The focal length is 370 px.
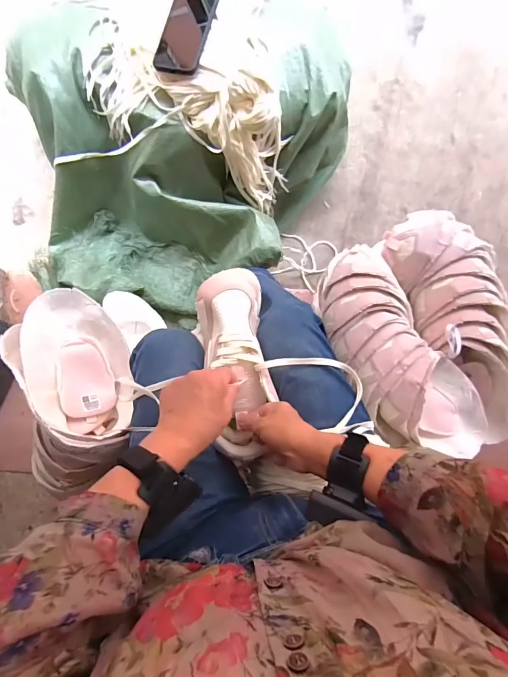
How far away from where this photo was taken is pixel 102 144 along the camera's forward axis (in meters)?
0.80

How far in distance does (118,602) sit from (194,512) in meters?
0.19

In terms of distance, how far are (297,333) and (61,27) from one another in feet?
2.46

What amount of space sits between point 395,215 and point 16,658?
1.10 m

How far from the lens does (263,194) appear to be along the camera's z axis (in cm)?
88.2

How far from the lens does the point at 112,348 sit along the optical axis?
0.56 metres

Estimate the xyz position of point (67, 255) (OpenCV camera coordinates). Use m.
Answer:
(-0.442, -0.189, 0.872)

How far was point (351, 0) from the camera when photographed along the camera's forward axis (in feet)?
3.95

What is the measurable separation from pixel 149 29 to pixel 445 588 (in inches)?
36.81

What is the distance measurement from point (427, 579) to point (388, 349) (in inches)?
17.13

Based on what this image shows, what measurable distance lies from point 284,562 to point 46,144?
3.024ft

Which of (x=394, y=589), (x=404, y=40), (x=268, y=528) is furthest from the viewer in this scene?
(x=404, y=40)

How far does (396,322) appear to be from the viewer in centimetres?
69.4

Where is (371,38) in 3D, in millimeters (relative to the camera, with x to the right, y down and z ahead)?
(337, -860, 1186)

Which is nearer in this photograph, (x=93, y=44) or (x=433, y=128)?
(x=93, y=44)

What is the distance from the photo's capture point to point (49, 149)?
0.81 meters

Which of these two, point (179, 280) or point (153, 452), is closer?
point (153, 452)

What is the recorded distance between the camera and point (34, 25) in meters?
0.75

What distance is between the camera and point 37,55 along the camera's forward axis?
2.428 ft

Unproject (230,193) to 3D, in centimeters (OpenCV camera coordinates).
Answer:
(-5.7, -32.1, 87.1)

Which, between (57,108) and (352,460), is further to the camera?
(57,108)

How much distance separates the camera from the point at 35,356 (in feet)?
1.65

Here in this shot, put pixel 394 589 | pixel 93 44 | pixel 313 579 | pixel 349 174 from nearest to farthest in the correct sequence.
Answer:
pixel 394 589, pixel 313 579, pixel 93 44, pixel 349 174
